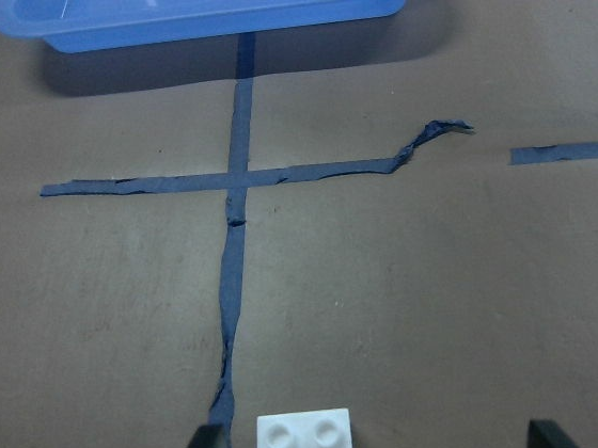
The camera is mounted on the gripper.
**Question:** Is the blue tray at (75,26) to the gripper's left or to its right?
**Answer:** Left.

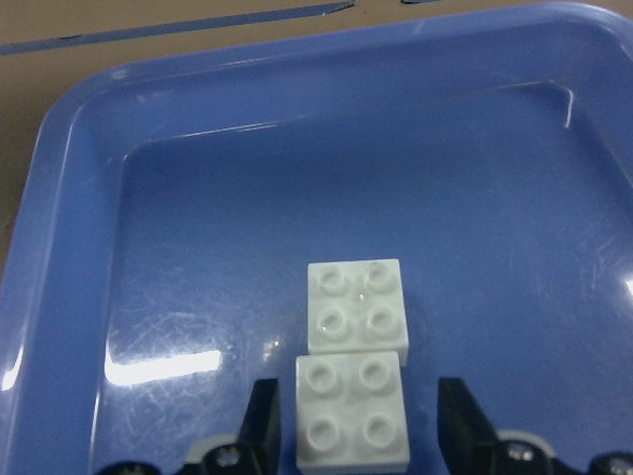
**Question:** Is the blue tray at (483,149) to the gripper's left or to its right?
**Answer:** Right.

